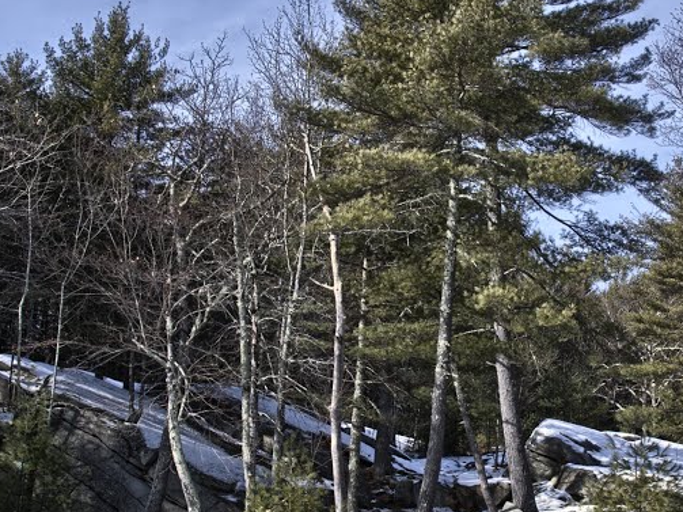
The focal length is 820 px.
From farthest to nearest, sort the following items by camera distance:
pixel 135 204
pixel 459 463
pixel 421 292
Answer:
pixel 459 463 > pixel 135 204 > pixel 421 292

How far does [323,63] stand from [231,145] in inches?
147

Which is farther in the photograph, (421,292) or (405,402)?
(405,402)

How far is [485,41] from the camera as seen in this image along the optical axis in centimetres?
1352

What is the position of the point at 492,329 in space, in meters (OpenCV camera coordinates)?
(2.86, 1.39, 15.24)

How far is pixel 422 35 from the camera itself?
49.6 feet

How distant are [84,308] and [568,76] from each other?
2077 cm

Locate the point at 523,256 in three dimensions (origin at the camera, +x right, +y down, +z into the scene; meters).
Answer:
(3.19, 0.00, 14.00)

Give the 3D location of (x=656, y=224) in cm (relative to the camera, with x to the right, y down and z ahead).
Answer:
(678, -68, 1682)

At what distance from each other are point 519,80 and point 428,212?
3.04 metres

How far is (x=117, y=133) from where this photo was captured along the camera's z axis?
89.0ft

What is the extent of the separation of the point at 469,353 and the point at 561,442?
35.8 feet

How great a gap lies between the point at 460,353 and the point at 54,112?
1838 cm

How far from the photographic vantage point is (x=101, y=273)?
2326 centimetres

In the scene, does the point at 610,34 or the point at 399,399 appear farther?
the point at 399,399

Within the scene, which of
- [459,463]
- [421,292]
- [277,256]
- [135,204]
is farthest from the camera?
[459,463]

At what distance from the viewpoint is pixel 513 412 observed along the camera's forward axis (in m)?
17.4

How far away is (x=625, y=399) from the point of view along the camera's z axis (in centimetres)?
4443

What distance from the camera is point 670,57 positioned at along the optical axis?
15337mm

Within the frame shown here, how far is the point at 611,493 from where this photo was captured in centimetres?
1286

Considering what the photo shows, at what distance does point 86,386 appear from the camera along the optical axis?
87.1ft

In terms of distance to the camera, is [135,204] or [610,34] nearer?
[610,34]

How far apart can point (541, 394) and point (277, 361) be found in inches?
589
